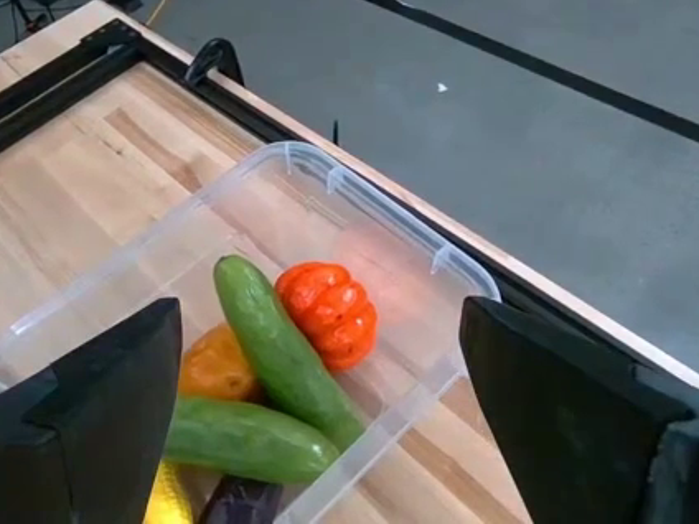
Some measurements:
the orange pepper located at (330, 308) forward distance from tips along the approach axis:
0.229 metres
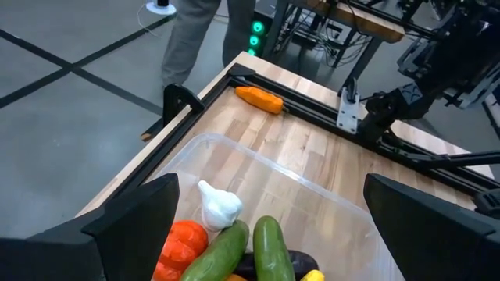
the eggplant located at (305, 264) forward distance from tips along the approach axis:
0.171 metres
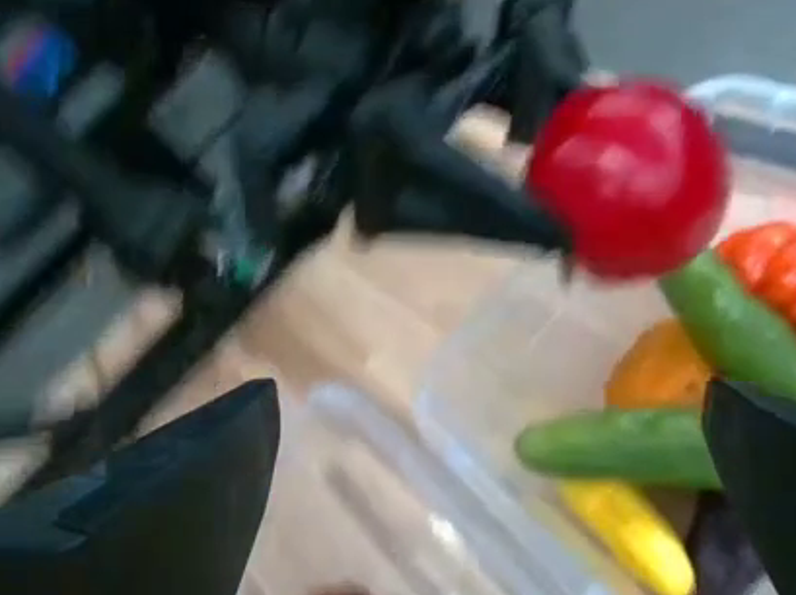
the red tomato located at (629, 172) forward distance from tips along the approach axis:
0.091 metres
